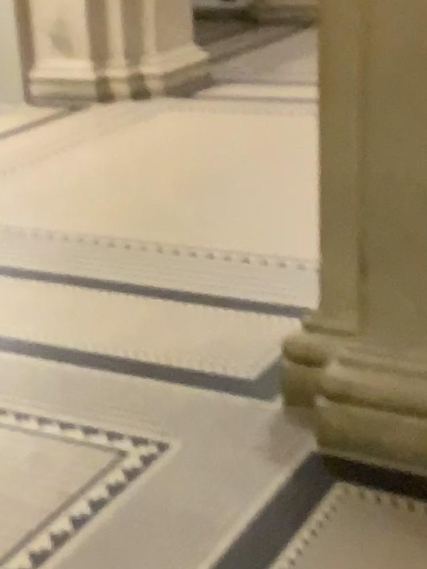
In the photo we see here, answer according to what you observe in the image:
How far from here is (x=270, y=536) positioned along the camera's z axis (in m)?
2.43

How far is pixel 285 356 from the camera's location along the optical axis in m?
2.95

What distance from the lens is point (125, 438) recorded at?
9.49ft

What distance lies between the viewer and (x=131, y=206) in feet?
16.1

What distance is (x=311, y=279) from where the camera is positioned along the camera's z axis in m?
3.92

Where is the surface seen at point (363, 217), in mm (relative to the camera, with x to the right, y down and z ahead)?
(366, -164, 2669)

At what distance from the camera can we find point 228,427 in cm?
293

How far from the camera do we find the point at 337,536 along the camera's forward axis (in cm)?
242

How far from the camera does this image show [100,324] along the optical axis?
363cm

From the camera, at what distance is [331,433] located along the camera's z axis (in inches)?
108
